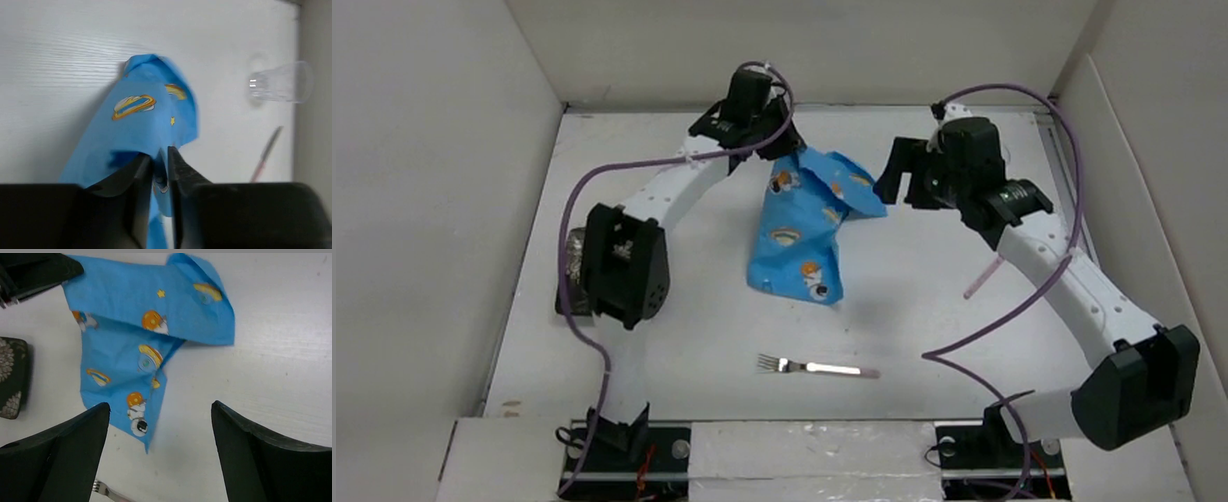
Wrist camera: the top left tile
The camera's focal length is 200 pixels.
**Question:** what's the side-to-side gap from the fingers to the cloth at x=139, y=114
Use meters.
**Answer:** Left: 0.017 m.

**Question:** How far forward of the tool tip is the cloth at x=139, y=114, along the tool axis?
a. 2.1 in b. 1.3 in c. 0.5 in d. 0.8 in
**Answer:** b

